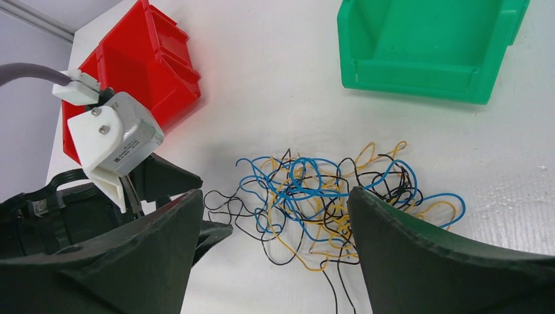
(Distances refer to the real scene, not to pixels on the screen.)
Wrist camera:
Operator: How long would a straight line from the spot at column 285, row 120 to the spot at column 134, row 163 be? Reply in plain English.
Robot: About 18.3 centimeters.
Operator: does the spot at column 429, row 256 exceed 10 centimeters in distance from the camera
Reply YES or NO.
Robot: NO.
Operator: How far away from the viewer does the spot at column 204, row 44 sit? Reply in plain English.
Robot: Close to 44.6 centimeters.
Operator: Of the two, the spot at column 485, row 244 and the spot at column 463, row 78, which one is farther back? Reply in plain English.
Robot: The spot at column 463, row 78, by depth.
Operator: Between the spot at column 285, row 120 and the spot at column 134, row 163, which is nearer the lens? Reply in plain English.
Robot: The closer one is the spot at column 134, row 163.
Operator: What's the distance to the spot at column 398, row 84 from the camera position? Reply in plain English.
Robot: It's 24.4 centimeters away.
